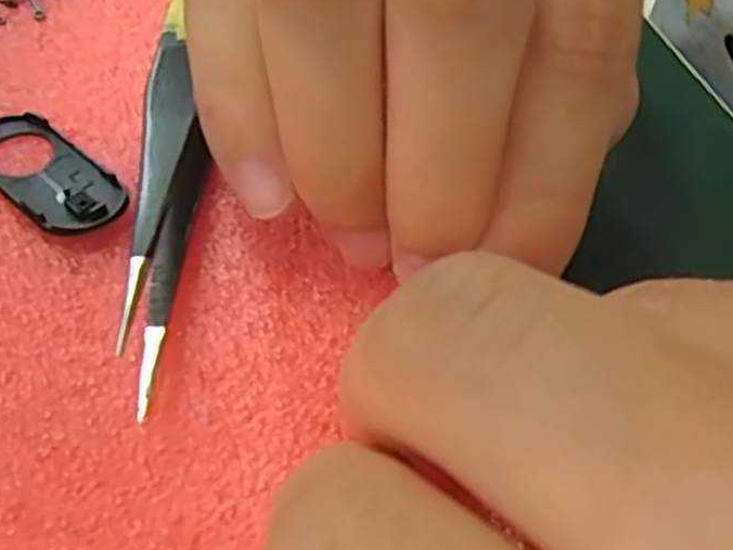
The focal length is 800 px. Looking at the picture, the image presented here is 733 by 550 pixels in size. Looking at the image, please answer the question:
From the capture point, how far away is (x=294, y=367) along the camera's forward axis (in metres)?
0.107

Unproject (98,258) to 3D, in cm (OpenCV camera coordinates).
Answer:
(-3.9, -0.2, 11.7)

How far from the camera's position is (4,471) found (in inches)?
3.77

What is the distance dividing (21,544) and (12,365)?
0.081 ft

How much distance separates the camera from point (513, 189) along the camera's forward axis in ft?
0.334

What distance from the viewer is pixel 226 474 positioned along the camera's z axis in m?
0.097

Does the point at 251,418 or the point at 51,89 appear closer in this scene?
the point at 251,418

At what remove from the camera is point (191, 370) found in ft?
0.346

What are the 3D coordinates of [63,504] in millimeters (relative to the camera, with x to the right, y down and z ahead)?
(-35, 27, 93)

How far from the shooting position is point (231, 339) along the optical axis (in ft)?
0.357

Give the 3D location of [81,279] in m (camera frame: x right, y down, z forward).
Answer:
(-0.041, 0.001, 0.114)

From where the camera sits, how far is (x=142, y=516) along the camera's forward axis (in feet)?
0.305

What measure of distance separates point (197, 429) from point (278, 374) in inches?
0.49

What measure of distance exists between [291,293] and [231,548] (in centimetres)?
3.7

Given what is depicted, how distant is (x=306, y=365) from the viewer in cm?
10.7

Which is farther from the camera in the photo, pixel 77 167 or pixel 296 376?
pixel 77 167

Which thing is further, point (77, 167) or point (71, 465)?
point (77, 167)

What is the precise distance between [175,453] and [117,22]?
93mm

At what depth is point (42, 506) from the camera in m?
0.093
